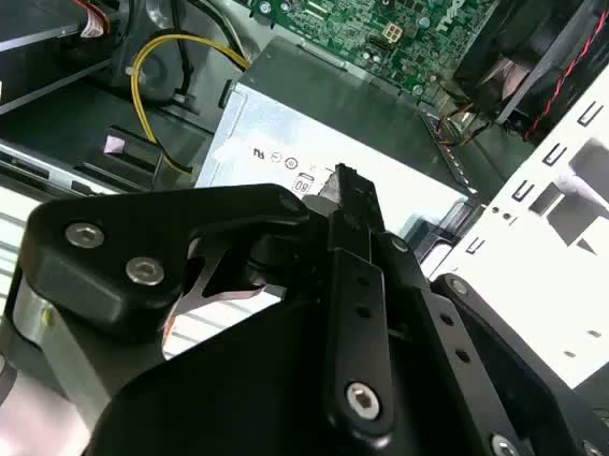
The camera depth at point (2, 136) is 23.9 cm.
The camera depth at point (245, 247) is 11.1 cm.
The camera depth at point (134, 165) is 23.1 cm.
The camera depth at point (357, 225) is 12.5 cm.
The camera depth at point (478, 387) is 7.7 cm.
